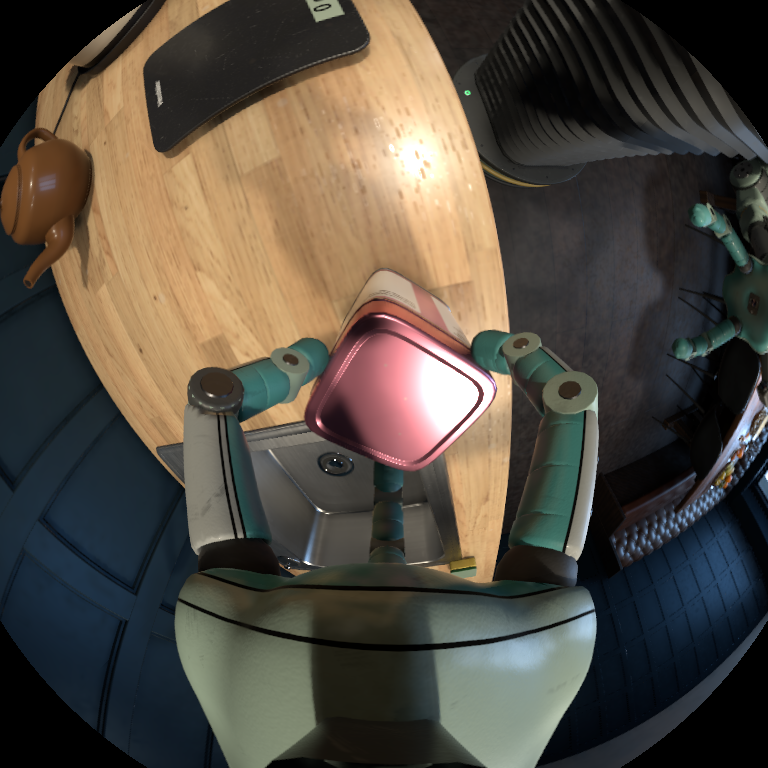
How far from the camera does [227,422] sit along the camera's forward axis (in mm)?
63

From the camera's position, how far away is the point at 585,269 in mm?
974

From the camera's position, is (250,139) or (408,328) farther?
(250,139)

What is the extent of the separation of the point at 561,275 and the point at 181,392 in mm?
1410

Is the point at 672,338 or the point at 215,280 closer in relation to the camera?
the point at 215,280

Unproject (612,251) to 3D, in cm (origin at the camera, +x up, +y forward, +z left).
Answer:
(66.0, 89.8, -113.8)

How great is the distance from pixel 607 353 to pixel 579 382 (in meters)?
1.702

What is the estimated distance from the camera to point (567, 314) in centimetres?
111.0

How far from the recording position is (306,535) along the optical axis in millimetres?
648

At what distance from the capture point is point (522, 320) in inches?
45.24

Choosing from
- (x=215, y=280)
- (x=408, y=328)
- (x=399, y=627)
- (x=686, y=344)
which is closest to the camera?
(x=399, y=627)

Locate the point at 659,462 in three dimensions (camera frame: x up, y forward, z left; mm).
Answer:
(-774, 1606, -2717)

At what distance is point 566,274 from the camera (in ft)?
3.290

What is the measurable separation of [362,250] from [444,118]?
139mm

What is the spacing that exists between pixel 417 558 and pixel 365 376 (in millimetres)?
637

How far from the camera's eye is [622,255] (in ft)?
2.940

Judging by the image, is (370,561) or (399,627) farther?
(370,561)

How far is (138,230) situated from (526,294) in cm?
131.2

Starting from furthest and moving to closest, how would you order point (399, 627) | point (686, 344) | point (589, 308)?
1. point (589, 308)
2. point (686, 344)
3. point (399, 627)

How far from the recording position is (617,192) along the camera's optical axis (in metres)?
0.723

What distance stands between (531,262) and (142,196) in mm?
1282

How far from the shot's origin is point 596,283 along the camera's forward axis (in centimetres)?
100.3

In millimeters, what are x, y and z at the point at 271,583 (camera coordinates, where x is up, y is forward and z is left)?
(-33, 34, 19)
